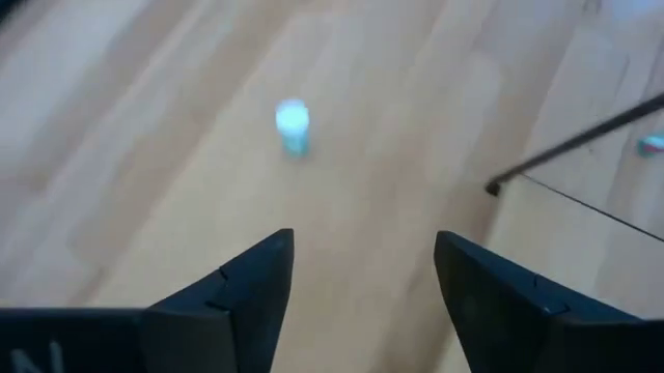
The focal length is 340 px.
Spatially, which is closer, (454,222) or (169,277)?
(169,277)

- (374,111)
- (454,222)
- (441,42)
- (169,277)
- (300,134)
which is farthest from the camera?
(441,42)

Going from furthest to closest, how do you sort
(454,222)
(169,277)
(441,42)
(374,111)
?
(441,42)
(374,111)
(454,222)
(169,277)

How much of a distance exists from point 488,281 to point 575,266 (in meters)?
0.256

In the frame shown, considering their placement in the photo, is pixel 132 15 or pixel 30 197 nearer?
pixel 30 197

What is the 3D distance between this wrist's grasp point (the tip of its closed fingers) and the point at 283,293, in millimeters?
32

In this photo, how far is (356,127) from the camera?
0.338 meters

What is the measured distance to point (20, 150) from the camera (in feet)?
1.029

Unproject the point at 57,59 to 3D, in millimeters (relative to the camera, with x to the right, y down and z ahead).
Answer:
(-282, -132, 337)

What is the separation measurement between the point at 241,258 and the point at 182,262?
25.1 cm

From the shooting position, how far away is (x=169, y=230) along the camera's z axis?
12.00 inches

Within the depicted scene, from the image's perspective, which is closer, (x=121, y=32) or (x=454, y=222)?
(x=454, y=222)

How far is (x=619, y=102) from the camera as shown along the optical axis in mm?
361

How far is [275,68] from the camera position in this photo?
13.68 inches

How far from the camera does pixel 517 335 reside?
0.066 metres

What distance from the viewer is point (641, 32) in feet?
1.258

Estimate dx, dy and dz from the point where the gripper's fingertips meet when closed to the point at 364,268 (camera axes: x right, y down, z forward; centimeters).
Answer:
(1.7, 5.3, 19.7)

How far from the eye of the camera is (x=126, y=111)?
1.077ft

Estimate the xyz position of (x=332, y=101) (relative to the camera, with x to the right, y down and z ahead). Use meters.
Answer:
(-0.003, -0.090, 0.343)

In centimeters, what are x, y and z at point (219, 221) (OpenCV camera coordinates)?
(-10.7, 2.9, 30.9)

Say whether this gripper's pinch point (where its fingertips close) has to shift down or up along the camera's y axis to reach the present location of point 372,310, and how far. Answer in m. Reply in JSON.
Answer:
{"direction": "down", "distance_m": 0.089}

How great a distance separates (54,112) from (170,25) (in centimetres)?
14.3

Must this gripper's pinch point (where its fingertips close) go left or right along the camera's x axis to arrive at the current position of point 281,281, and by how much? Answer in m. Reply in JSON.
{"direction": "left", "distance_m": 0.024}

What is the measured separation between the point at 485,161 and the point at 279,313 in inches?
12.02

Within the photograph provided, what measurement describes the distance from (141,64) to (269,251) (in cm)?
34.5

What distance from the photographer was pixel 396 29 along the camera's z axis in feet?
1.202

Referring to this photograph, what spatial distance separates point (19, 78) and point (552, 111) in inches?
21.48
